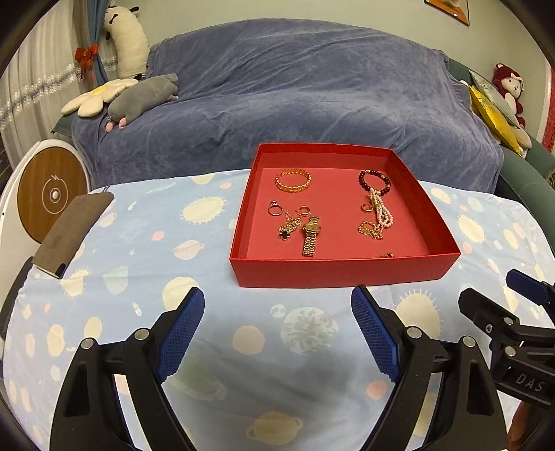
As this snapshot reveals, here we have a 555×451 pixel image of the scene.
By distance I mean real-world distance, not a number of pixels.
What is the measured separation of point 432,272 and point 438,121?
913 millimetres

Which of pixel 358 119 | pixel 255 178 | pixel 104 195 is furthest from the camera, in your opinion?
pixel 358 119

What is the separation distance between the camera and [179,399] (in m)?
0.131

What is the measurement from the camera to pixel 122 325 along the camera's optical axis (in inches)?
6.89

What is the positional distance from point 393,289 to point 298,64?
1.102 m

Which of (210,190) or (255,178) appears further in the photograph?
(210,190)

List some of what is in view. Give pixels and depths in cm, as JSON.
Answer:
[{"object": "gold watch", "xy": [310, 234], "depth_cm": 25.3}, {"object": "red tray", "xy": [347, 269], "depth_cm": 18.4}]

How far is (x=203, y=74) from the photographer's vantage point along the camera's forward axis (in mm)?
941

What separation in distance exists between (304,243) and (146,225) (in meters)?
0.232

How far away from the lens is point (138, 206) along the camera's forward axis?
0.313 m

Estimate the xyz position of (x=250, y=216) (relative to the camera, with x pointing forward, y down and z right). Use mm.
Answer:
(266, -21, -35)

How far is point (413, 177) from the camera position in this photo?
0.867 ft

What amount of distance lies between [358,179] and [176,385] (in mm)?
381

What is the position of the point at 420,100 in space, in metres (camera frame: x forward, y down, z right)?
(0.788, -0.698, 0.748)

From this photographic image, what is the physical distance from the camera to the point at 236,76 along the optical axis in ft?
2.917

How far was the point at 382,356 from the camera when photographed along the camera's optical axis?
0.230 feet

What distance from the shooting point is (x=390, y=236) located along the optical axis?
0.255 meters

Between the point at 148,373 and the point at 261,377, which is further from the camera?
the point at 261,377
